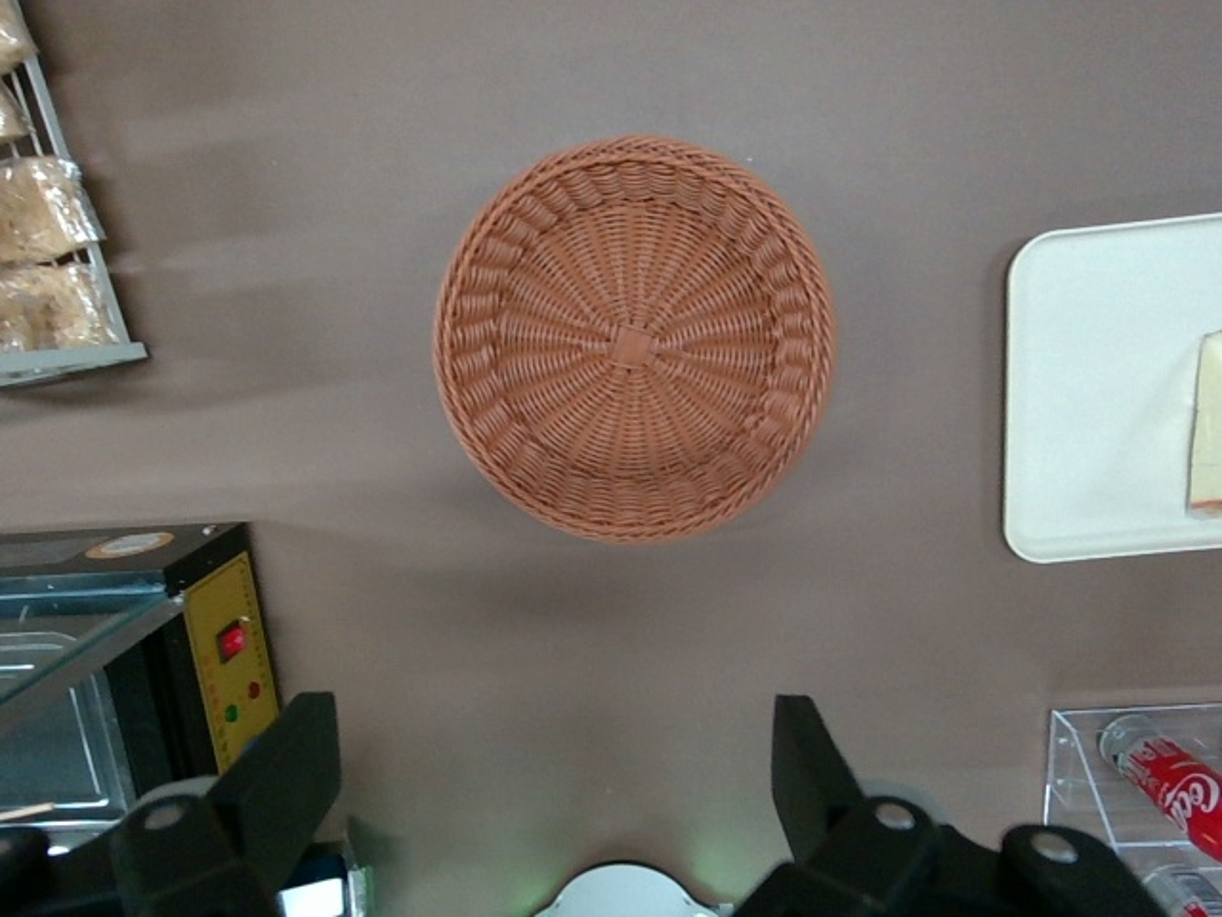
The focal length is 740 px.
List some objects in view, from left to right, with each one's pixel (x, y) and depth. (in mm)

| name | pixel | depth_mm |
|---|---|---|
| plastic wrapped bread | [46, 214] | 541 |
| gray rack | [54, 360] | 531 |
| plastic wrapped bread | [63, 304] | 558 |
| round wicker basket | [634, 337] | 578 |
| clear plastic bin | [1083, 789] | 671 |
| white rectangular tray | [1108, 323] | 573 |
| red soda can | [1184, 788] | 573 |

